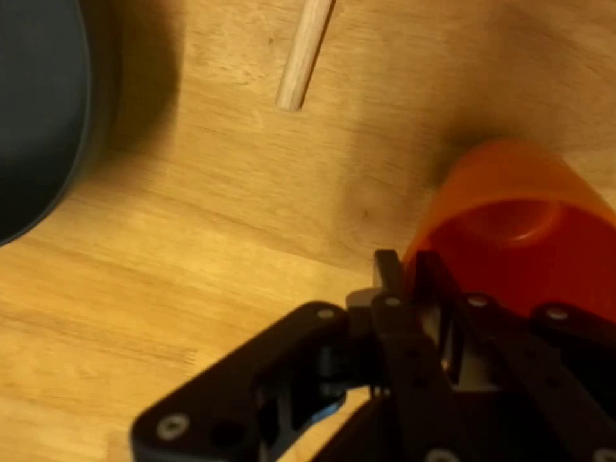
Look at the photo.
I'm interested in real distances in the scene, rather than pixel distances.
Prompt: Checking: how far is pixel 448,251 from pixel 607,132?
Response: around 0.091 meters

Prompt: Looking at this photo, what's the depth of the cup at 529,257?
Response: around 0.214 meters

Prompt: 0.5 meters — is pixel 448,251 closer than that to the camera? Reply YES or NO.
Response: YES

